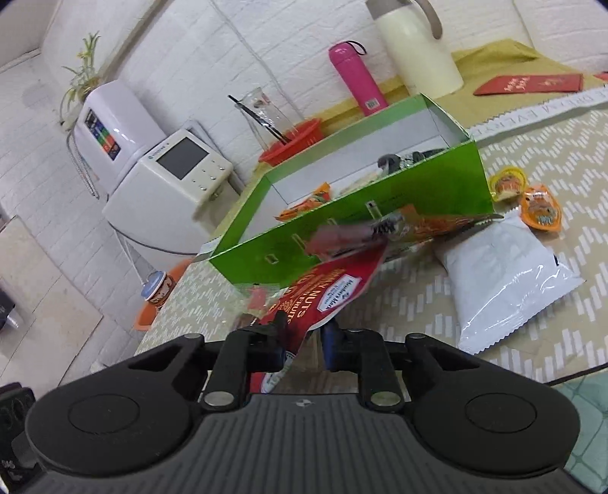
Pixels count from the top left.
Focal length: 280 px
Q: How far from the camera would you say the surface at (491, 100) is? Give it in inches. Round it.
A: approximately 13 inches
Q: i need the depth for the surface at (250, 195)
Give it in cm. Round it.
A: approximately 40 centimeters
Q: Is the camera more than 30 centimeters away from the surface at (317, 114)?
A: yes
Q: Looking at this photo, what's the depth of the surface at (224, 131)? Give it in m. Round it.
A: approximately 0.80 meters
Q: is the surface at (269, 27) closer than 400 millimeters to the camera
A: no
